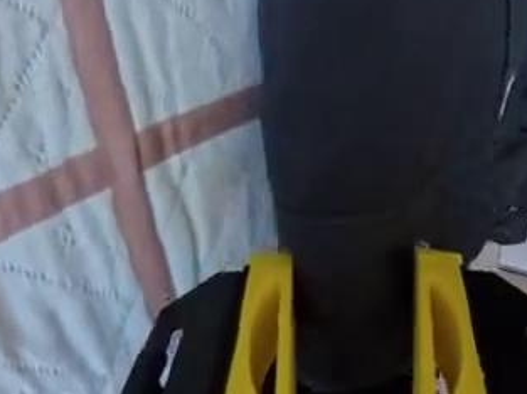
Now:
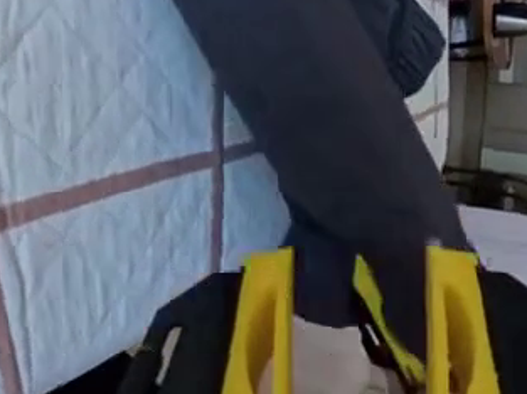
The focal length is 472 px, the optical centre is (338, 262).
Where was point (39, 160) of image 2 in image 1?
[205, 48]
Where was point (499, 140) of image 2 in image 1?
out of view
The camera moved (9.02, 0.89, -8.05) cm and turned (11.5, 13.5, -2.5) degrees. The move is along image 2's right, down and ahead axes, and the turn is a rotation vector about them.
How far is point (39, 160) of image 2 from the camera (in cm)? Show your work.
Match in image 1: (205, 48)
Lens distortion: too large to triangulate
Estimated depth ≈ 23.7 cm
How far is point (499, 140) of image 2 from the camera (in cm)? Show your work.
Match in image 1: out of view, so can't triangulate
Estimated depth ≈ 358.0 cm
